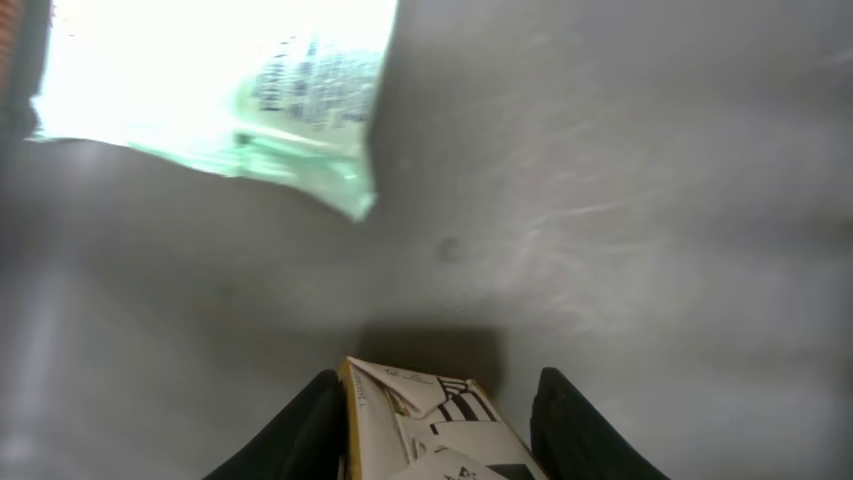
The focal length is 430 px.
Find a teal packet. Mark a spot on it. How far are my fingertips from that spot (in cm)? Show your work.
Where the fingertips would meet: pixel (424, 394), depth: about 9.5 cm
Teal packet: pixel (211, 84), depth: about 9.9 cm
Ahead = object depth - fingertip depth = 9.9 - 9.5 = 0.4 cm
Right of the fingertips: about -4.9 cm
Down from the fingertips: about -7.0 cm
Total distance = sqrt(ahead^2 + right^2 + down^2) = sqrt(0.4^2 + (-4.9)^2 + (-7.0)^2) = 8.6 cm
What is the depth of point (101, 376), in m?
0.123
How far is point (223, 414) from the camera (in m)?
0.124
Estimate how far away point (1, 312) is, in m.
0.116
